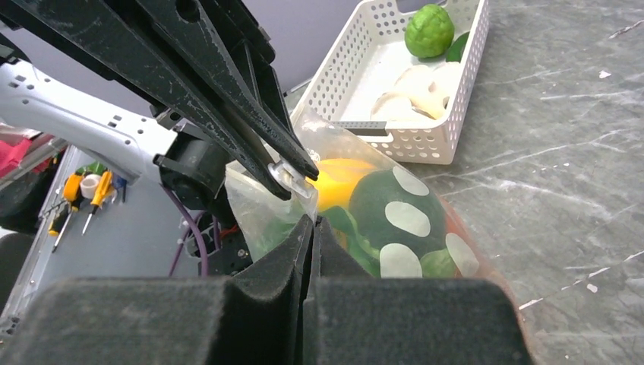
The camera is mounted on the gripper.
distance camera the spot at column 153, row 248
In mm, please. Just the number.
538

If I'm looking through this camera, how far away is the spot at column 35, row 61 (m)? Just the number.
0.54

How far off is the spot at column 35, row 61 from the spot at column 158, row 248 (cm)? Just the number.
37

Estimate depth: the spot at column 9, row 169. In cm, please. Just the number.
105

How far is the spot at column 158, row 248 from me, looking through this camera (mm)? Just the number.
532

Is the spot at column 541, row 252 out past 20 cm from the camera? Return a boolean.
True

